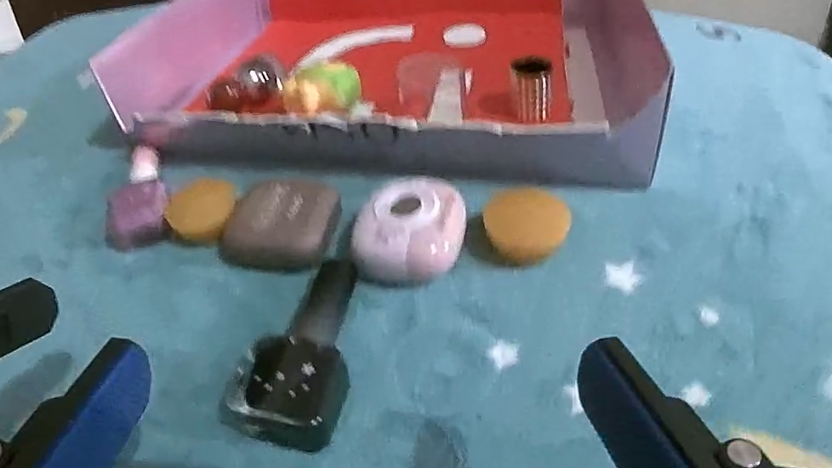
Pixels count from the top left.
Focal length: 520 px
From the camera's spot, on which side of the small bronze cylinder at 533,90 should I tell someone to look for the orange round disc, right or left?
(A) left (B) right
-> A
If the small bronze cylinder at 533,90 is towed to the right on screen, is it being pulled toward the yellow-green toy?
(A) no (B) yes
-> A
If the photo were flipped horizontally, which side would the orange round disc be on, right or left?
(A) left (B) right
-> B
Sweeping your gaze down the frame from its upper edge, which would you notice first, the orange round disc or the yellow-green toy?
(A) the orange round disc (B) the yellow-green toy
-> B
Pulling a string tight with the yellow-green toy as the anchor and the pink nail polish bottle at 136,208 as the far end, which way does it stretch in the image, right or left?
(A) right (B) left
-> B
